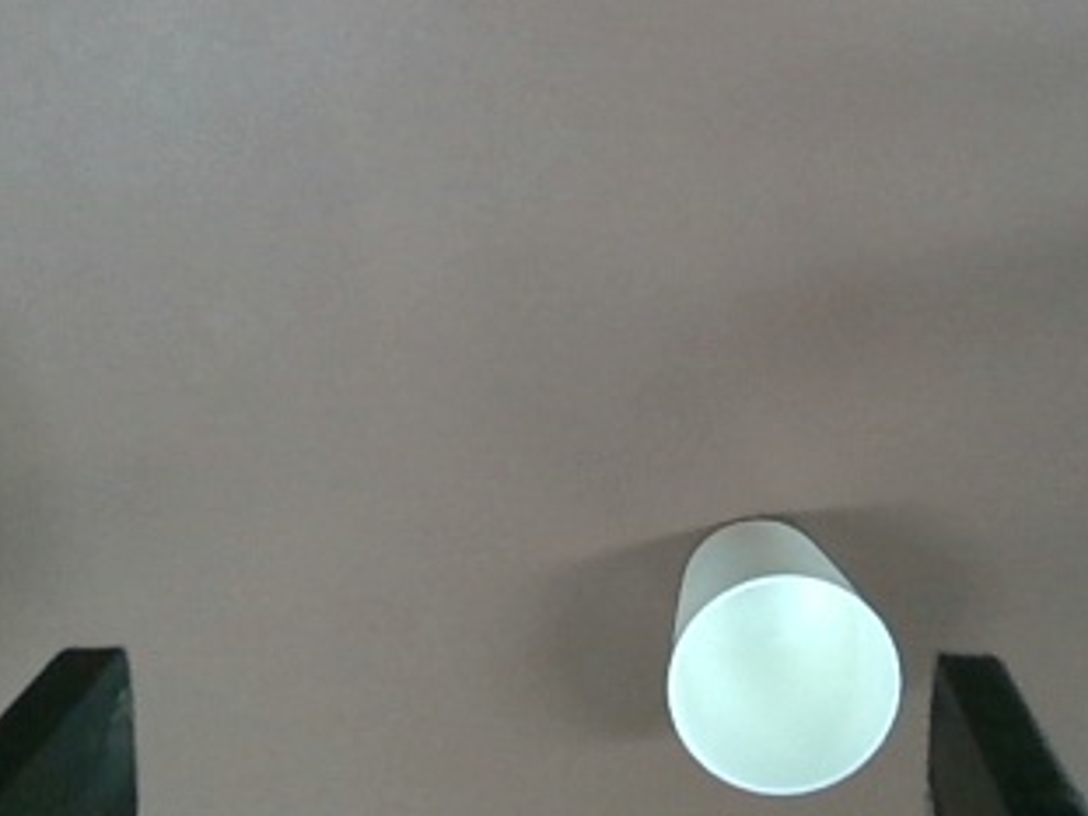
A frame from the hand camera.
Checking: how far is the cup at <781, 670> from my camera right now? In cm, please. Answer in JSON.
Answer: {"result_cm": 43.7}
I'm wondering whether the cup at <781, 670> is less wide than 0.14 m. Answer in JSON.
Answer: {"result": true}
